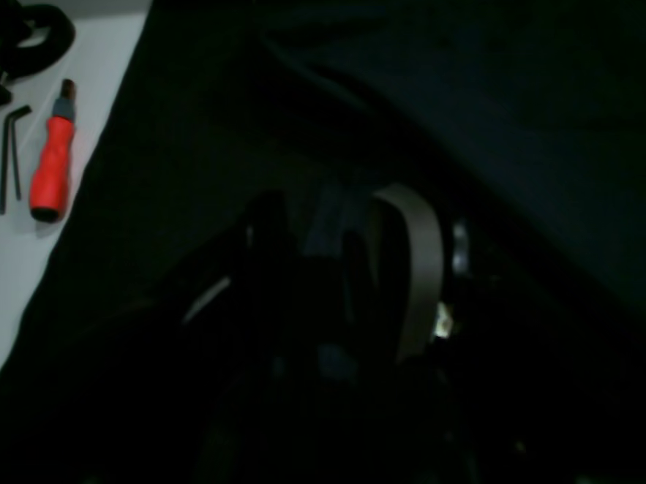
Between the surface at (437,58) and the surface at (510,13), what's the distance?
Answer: 0.056 metres
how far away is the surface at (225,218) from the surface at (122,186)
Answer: 0.082 metres
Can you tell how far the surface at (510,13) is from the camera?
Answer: 0.243 metres
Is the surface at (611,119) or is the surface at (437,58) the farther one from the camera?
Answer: the surface at (437,58)
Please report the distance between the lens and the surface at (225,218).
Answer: 0.228 metres
